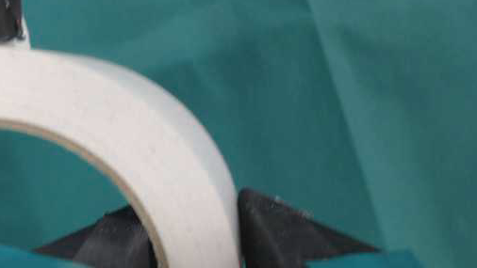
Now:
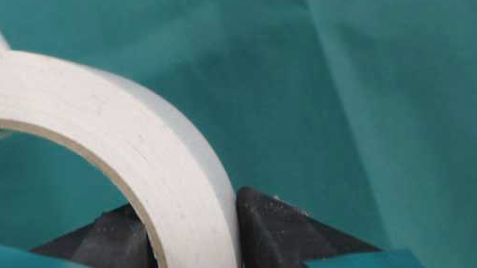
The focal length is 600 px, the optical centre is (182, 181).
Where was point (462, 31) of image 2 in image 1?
out of view
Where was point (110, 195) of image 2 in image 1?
hidden
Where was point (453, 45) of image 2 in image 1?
out of view
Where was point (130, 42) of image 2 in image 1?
[190, 48]
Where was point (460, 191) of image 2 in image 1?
out of view
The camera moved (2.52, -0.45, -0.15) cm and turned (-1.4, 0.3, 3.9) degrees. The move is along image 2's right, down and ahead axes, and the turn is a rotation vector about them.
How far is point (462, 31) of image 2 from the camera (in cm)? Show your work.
In image 1: out of view, so can't triangulate
Depth ≈ 29.2 cm
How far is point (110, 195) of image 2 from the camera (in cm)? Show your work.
In image 1: hidden, so can't triangulate
Depth ≈ 31.9 cm
